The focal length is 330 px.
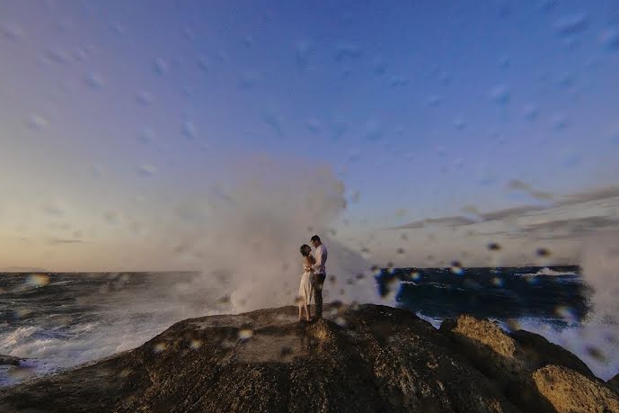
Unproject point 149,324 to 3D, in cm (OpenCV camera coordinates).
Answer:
(-1055, 788, 2214)

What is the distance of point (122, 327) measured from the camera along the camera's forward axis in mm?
22333

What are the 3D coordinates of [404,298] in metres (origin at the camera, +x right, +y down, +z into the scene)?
(12.08, 11.85, 42.30)

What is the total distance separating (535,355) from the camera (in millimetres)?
7555

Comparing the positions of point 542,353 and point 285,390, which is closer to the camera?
point 285,390

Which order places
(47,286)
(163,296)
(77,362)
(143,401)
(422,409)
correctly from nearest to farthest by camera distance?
1. (422,409)
2. (143,401)
3. (77,362)
4. (163,296)
5. (47,286)

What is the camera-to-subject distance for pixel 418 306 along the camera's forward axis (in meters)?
36.2

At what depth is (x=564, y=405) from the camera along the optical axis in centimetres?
618

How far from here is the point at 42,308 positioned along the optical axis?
3510 cm

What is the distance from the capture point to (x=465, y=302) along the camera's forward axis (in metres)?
37.7

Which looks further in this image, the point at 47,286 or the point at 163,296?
the point at 47,286

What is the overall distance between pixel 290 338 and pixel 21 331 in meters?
23.8

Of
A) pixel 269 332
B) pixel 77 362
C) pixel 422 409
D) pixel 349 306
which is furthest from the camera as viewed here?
pixel 77 362

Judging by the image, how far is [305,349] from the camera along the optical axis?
7247mm

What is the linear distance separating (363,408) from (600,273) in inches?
1319

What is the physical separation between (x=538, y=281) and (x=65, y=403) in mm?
69549

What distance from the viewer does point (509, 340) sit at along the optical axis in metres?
7.54

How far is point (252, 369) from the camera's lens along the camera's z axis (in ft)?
21.4

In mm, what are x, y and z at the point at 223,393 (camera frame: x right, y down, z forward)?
(-1557, 3403, 6104)

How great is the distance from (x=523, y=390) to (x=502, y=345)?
931 millimetres

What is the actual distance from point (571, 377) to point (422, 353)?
269cm

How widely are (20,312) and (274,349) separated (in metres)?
37.0

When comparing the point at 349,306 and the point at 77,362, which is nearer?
the point at 349,306
